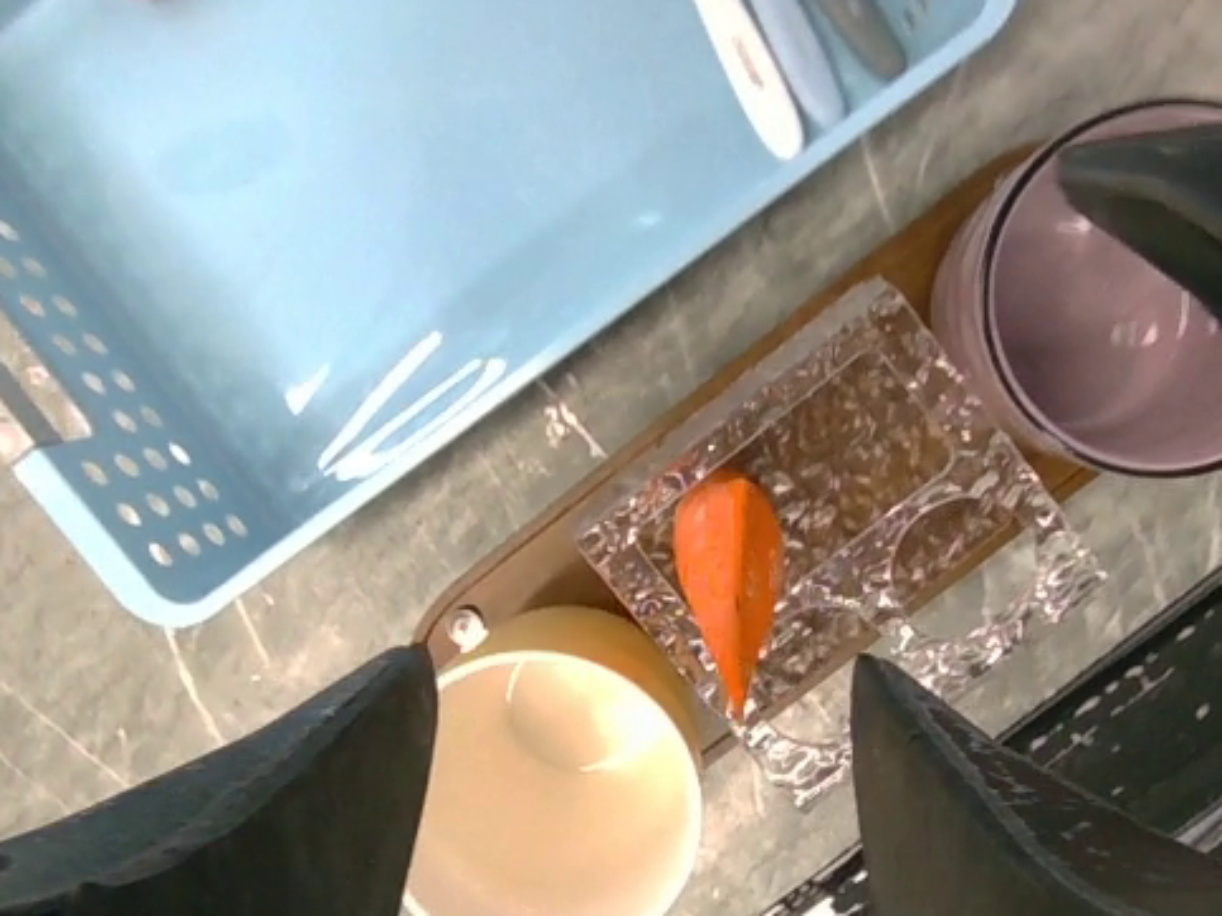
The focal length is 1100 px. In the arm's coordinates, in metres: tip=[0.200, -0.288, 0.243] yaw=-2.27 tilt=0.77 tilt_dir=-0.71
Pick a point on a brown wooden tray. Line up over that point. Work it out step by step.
Brown wooden tray: pixel (527, 575)
Going straight down, the gripper lands at: (653, 562)
Error right in the image ≈ -0.042 m
Error up in the image ≈ -0.016 m
Image right, in the arm's axes = (cos(yaw), sin(yaw)) = (cos(-2.27), sin(-2.27)) = (-0.644, -0.765)
Image up, in the arm's axes = (-sin(yaw), cos(yaw)) = (0.765, -0.644)
Move = error right × image right + error up × image up = -0.042 × (-0.644, -0.765) + (-0.016) × (0.765, -0.644) = (0.015, 0.042) m
New position = tip + move = (0.200, -0.288) + (0.015, 0.042) = (0.215, -0.246) m
Distance to move = √(0.015² + 0.042²) = 0.045 m
Already lined up (within 0.02 m)? 0.045 ≥ 0.02, so no
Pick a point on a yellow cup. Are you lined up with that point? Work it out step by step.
Yellow cup: pixel (557, 841)
Going straight down, the gripper lands at: (653, 562)
Error right in the image ≈ -0.027 m
Error up in the image ≈ -0.087 m
Image right, in the arm's axes = (cos(yaw), sin(yaw)) = (cos(-2.27), sin(-2.27)) = (-0.644, -0.765)
Image up, in the arm's axes = (-sin(yaw), cos(yaw)) = (0.765, -0.644)
Move = error right × image right + error up × image up = -0.027 × (-0.644, -0.765) + (-0.087) × (0.765, -0.644) = (-0.049, 0.077) m
New position = tip + move = (0.200, -0.288) + (-0.049, 0.077) = (0.151, -0.211) m
Distance to move = √((-0.049)² + 0.077²) = 0.091 m
Lined up (within 0.02 m)? 0.091 ≥ 0.02, so no
